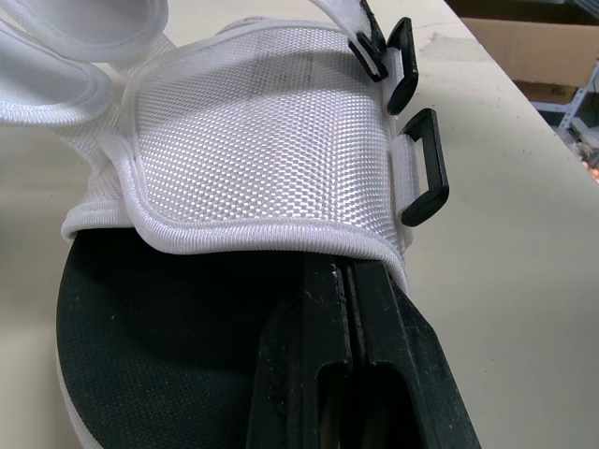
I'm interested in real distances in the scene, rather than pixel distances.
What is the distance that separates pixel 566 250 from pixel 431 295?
61 mm

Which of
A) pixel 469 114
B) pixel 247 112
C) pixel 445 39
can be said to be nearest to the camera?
pixel 247 112

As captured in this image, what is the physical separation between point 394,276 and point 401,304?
13mm

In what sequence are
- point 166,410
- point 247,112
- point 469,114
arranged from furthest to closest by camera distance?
point 469,114
point 247,112
point 166,410

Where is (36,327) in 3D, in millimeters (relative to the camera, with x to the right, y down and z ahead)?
(-76, 30, 106)

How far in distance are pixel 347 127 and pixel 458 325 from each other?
68 millimetres

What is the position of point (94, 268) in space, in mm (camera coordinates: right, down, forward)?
(-60, 13, 108)

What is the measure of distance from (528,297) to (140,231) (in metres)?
0.119

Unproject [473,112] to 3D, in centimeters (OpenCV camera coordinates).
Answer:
(10.4, -6.7, 21.9)

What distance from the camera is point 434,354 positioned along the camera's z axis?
6.1 centimetres

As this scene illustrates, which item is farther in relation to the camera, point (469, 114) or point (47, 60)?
point (469, 114)

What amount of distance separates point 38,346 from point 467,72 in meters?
0.293

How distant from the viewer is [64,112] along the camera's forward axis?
106 mm

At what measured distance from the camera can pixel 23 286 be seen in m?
0.117

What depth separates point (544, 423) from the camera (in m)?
0.091

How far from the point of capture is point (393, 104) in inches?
4.44

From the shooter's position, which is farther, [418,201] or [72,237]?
[72,237]

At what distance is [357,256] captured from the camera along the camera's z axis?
76 millimetres

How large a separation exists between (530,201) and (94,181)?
16.9cm

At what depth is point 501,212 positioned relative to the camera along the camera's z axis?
0.152 metres

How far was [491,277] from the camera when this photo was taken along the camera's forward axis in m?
0.126

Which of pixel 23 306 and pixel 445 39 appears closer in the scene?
pixel 23 306

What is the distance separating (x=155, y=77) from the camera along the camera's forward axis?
0.405ft
